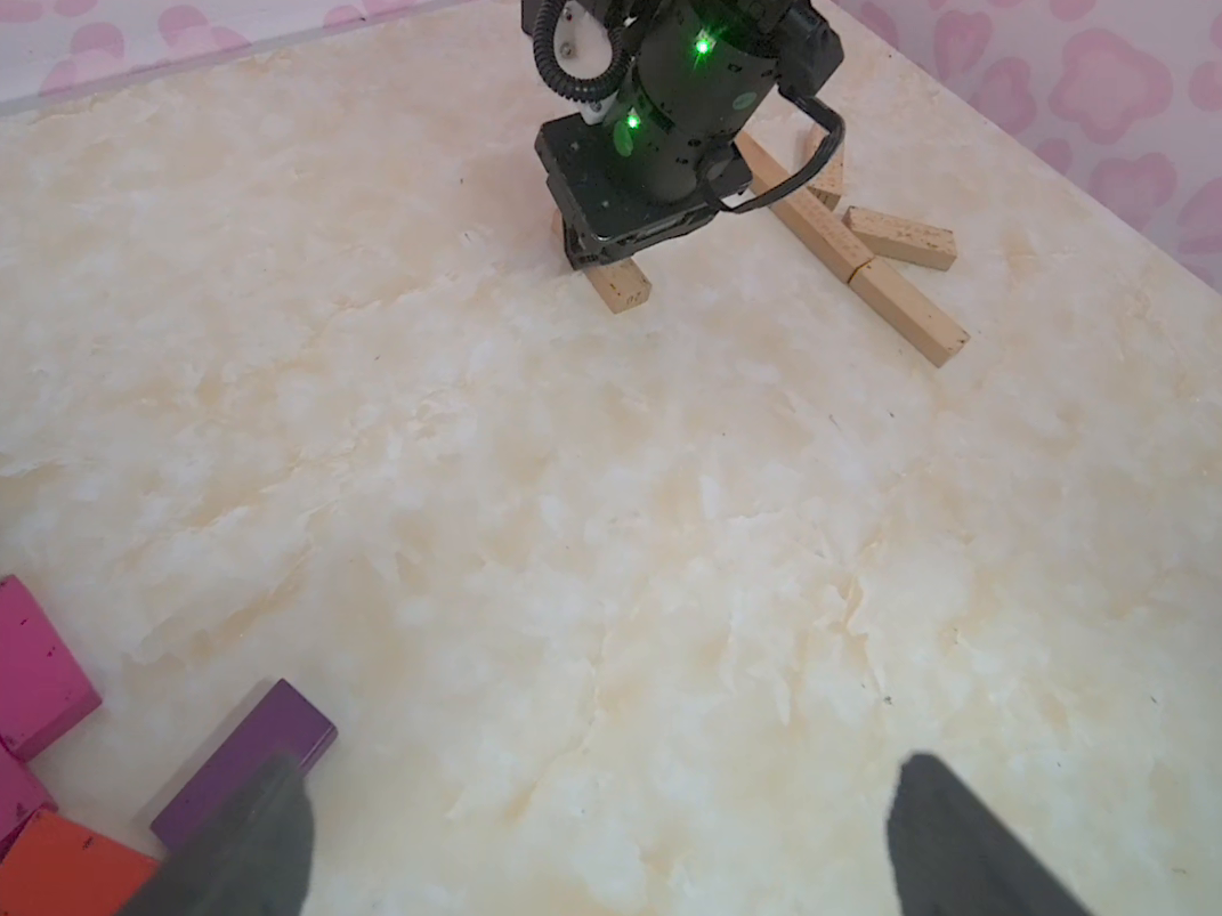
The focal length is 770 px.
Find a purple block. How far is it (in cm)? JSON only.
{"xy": [284, 724], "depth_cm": 29.2}
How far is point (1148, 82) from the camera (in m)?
0.611
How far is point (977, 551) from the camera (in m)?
0.406
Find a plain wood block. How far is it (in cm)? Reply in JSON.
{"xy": [908, 240], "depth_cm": 52.4}
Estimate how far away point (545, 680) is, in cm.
33.2
